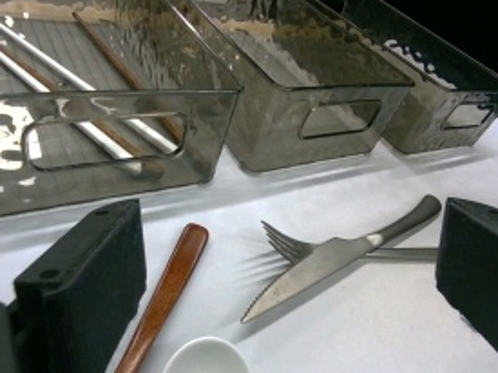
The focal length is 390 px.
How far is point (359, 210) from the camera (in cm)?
31.1
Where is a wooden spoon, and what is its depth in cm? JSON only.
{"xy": [180, 268], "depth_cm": 21.5}
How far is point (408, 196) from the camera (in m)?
0.35
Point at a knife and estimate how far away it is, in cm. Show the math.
Pixel: (339, 250)
Opposite edges: (330, 241), (343, 267)
Apparent span = sqrt((343 - 330)^2 + (267 - 241)^2) = 29 px
Real span: about 1.9 cm
Depth = focal length * real span / apparent span = 390 * 1.9 / 29 = 25.6 cm
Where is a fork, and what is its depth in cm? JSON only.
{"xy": [294, 248], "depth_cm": 25.3}
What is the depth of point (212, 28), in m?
0.30
